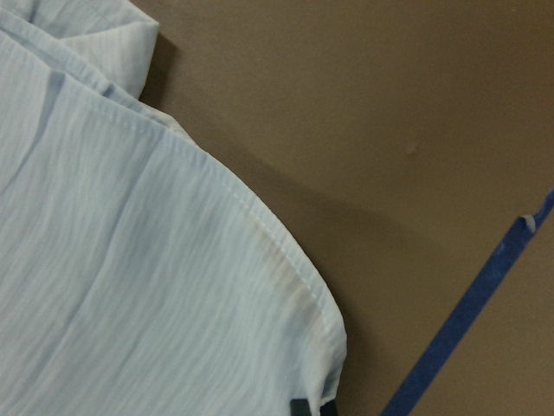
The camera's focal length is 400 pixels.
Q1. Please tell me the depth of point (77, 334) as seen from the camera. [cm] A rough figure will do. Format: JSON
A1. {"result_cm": 19}

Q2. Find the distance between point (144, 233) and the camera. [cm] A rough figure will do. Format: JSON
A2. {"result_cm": 19}

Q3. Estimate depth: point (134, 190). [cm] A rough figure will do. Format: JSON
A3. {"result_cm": 19}

